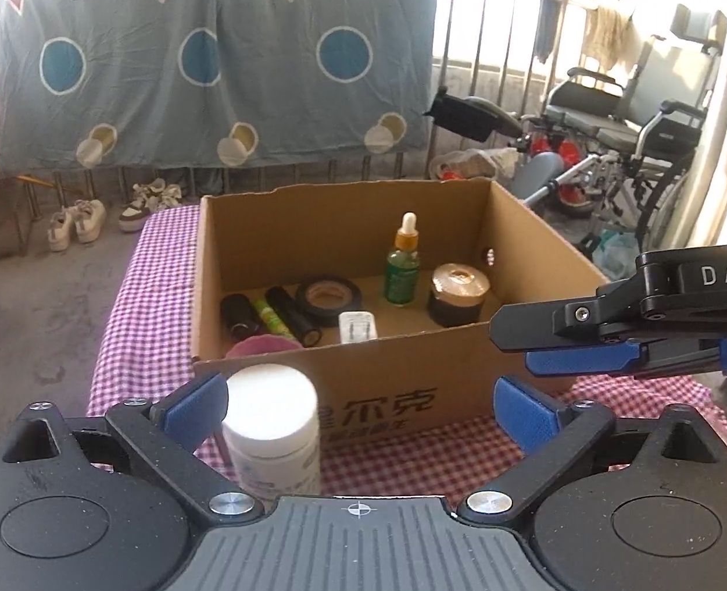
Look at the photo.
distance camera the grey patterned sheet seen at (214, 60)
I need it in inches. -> I'd say 49.4 in.
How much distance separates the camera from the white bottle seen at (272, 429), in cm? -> Somewhere near 19.0 cm.
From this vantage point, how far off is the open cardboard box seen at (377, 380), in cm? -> Approximately 25.6 cm.
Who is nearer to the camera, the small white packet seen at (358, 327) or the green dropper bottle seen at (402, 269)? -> The closer one is the small white packet.
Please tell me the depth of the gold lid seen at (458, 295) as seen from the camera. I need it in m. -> Estimated at 0.386 m.
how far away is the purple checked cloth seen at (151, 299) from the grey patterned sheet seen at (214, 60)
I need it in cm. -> My estimate is 119.7 cm.
